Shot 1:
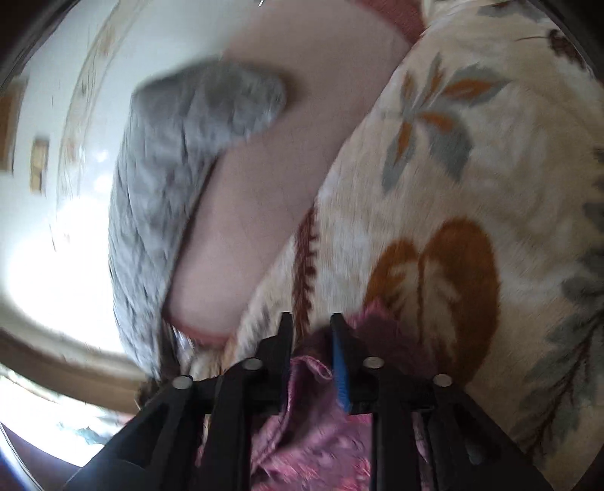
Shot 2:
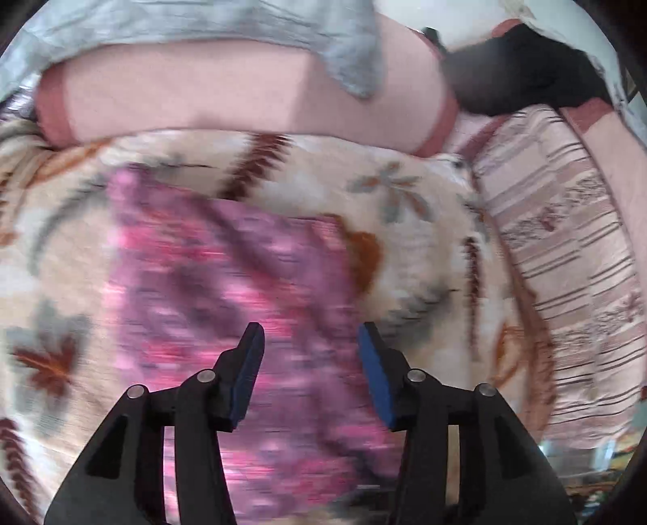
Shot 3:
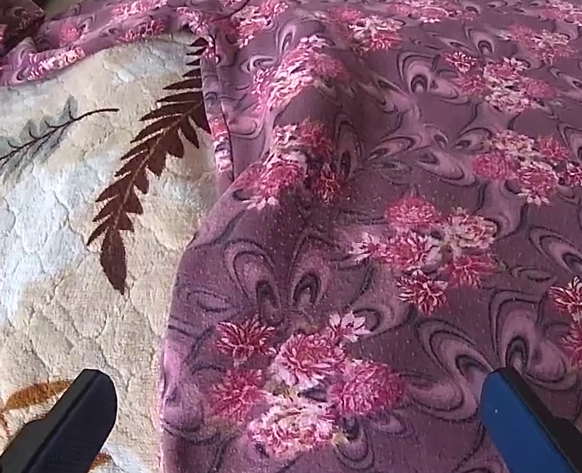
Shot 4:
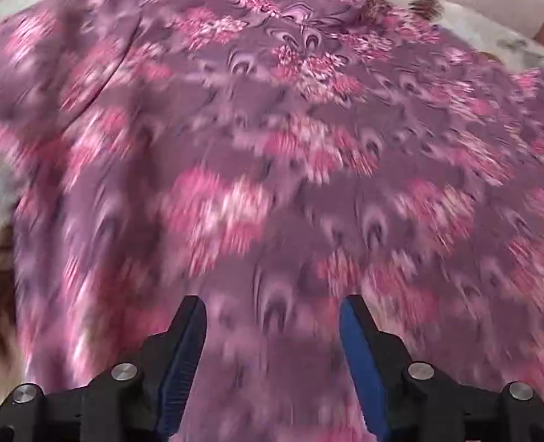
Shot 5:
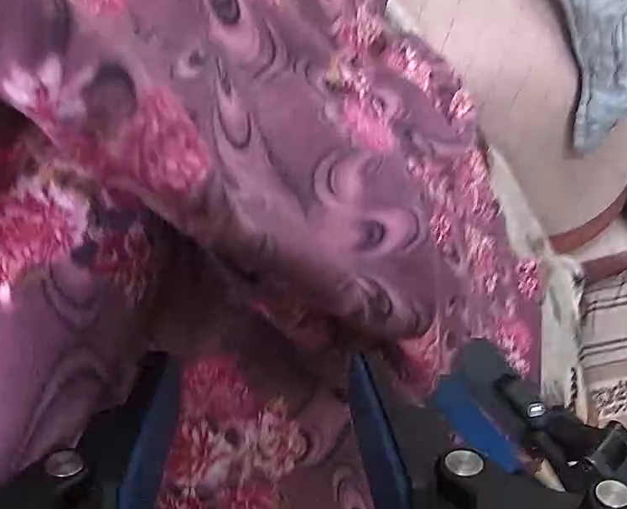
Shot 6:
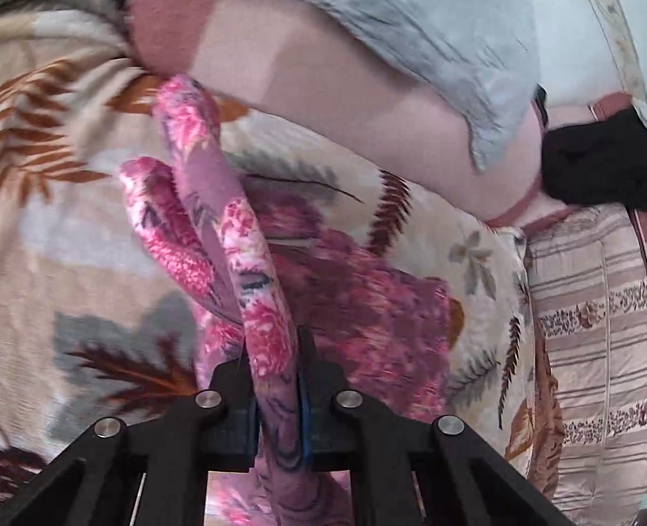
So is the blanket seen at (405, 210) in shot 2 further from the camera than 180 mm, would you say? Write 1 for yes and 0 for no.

1

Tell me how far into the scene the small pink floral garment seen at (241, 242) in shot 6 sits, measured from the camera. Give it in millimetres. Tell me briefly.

Its depth is about 96 mm.

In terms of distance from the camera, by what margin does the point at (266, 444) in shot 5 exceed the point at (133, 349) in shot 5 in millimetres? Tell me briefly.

Around 32 mm deeper.

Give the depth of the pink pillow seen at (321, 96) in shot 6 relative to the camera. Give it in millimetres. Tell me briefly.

330 mm.

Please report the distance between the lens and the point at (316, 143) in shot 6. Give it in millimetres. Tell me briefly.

Roughly 370 mm.

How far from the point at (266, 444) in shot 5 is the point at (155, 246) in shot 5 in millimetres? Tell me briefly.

65 mm

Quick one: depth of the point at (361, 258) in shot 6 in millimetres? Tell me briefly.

Approximately 322 mm.

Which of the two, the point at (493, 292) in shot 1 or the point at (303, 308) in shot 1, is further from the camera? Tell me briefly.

That's the point at (303, 308) in shot 1.

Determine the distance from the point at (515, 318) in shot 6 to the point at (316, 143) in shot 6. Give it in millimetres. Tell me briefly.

Around 486 mm.

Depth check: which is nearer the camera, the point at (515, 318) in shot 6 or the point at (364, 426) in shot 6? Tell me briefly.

That's the point at (364, 426) in shot 6.

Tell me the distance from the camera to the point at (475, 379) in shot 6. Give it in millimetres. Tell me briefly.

Close to 410 mm.

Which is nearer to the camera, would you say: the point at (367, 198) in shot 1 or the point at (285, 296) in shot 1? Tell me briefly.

The point at (367, 198) in shot 1.

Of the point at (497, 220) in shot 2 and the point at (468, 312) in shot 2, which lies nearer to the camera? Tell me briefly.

The point at (468, 312) in shot 2, it seems.

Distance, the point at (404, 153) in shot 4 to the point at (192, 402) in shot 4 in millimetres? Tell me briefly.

It's about 192 mm.

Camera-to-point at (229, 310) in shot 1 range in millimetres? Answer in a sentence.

The camera is 411 mm from the point at (229, 310) in shot 1.

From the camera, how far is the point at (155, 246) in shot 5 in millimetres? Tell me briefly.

112 mm or so.

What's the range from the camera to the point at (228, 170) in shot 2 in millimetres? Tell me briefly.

Estimated at 261 mm.

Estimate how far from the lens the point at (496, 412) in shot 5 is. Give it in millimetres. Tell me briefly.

About 150 mm.

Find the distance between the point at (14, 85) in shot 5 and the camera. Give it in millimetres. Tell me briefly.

Approximately 73 mm.

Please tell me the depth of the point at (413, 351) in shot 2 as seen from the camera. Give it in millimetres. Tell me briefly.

Roughly 246 mm.

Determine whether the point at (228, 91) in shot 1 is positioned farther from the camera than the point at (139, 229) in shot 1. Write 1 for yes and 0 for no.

0

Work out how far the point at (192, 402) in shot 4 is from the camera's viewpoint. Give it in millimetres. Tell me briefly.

It's roughly 134 mm from the lens.

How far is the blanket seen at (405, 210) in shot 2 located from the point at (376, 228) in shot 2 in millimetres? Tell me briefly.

That's roughly 73 mm.

